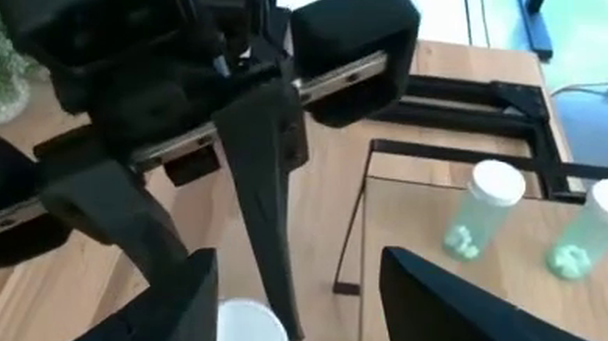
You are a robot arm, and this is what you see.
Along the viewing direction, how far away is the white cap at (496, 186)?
about 25.7 centimeters
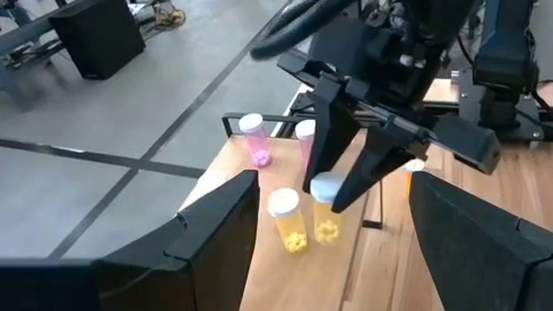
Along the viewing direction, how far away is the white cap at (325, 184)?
about 26.8 centimeters
